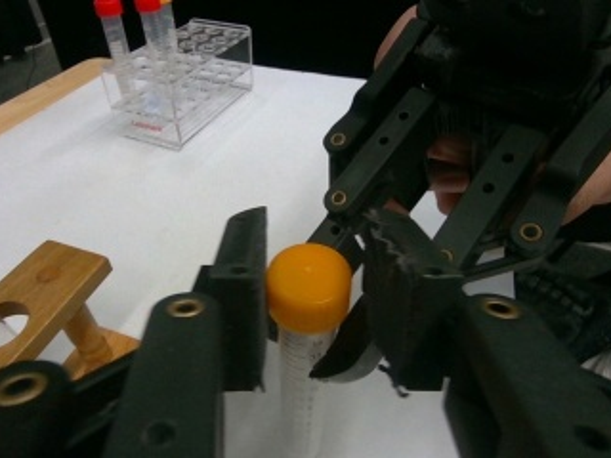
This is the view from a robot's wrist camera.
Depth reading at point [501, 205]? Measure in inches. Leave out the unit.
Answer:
4.5
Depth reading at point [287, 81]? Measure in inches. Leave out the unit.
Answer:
20.7
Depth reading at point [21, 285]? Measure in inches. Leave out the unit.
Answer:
6.5
